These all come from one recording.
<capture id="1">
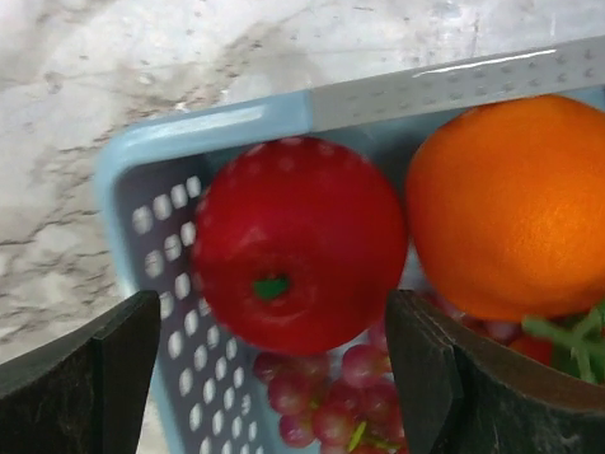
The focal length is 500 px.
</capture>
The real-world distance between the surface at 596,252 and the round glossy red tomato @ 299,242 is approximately eight centimetres.
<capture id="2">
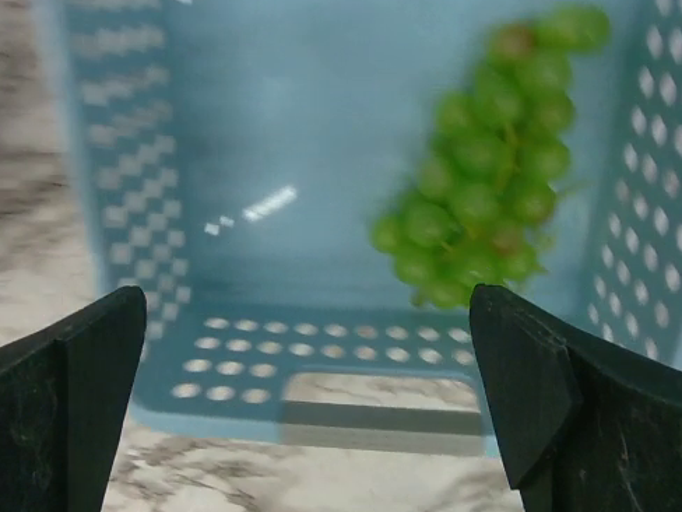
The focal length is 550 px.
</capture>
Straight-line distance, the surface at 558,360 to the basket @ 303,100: eighteen centimetres.
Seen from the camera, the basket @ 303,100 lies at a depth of twenty-four centimetres.
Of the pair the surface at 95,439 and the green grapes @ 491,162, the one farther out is the green grapes @ 491,162.
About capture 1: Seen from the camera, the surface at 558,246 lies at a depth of fourteen centimetres.
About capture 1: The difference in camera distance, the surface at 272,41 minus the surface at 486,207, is six centimetres.
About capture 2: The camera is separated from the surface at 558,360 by ten centimetres.
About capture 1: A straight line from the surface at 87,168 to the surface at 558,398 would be twenty-one centimetres long.
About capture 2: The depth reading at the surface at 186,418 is twenty-two centimetres.
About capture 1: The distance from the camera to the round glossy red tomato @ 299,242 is fifteen centimetres.
